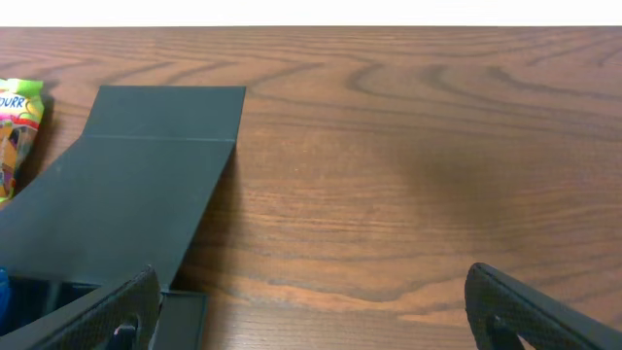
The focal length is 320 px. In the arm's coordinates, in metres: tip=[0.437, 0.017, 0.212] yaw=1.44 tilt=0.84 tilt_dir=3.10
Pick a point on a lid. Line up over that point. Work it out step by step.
Lid: pixel (146, 185)
Where the gripper would land: (331, 302)
Offset right in the image ≈ -0.184 m
Offset up in the image ≈ 0.108 m
Image right, in the arm's axes = (cos(yaw), sin(yaw)) = (cos(1.44), sin(1.44)) = (0.130, 0.991)
Image up, in the arm's axes = (-sin(yaw), cos(yaw)) = (-0.991, 0.130)
Move = offset right · image right + offset up · image up = -0.184 · (0.130, 0.991) + 0.108 · (-0.991, 0.130) = (-0.131, -0.168) m
New position = tip + move = (0.437, 0.017) + (-0.131, -0.168) = (0.306, -0.151) m
Length of the move = √((-0.131)² + (-0.168)²) = 0.213 m
Lined up to begin with (within 0.02 m)? 0.213 ≥ 0.02, so no
